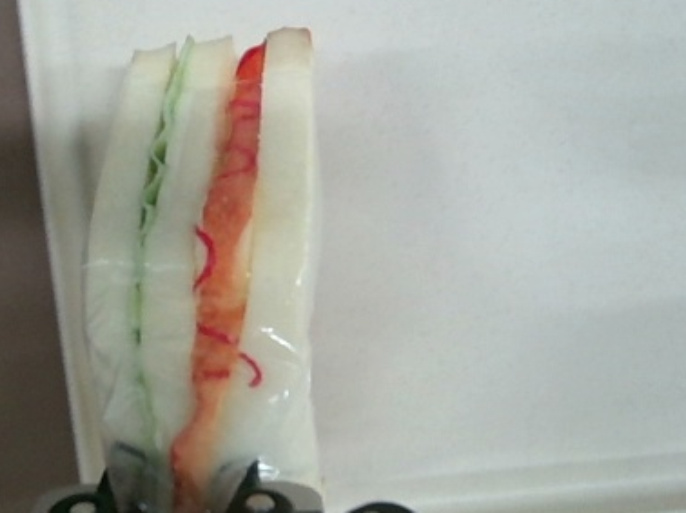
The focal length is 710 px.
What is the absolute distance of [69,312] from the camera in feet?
0.74

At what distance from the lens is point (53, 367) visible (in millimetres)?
231

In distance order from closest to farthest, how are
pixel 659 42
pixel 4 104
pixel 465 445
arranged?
1. pixel 4 104
2. pixel 659 42
3. pixel 465 445

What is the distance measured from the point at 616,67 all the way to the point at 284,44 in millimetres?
128

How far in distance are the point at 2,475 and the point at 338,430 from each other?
117 millimetres

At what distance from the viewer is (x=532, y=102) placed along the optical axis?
230mm

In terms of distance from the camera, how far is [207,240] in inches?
5.06

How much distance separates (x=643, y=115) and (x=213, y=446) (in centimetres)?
18.6

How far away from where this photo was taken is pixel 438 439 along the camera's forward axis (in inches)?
10.11

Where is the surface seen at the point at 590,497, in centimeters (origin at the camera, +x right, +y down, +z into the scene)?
(9.1, 8.9, 27.3)

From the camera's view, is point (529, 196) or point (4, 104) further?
point (529, 196)

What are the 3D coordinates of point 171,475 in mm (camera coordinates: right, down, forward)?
(-29, 37, 119)

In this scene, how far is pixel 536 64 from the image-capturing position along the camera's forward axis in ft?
0.74

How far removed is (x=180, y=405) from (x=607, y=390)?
188 mm

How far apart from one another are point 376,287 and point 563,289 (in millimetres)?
65

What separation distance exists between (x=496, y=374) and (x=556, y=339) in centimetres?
2.4

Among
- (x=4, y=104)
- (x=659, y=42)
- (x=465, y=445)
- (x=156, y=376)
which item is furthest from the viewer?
(x=465, y=445)

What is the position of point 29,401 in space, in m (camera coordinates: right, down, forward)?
(-0.106, 0.049, 0.233)

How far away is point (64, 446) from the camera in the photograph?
0.24 meters

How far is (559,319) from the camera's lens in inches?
9.91

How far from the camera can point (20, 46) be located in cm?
20.3

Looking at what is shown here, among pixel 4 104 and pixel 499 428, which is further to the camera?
pixel 499 428

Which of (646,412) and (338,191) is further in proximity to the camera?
(646,412)
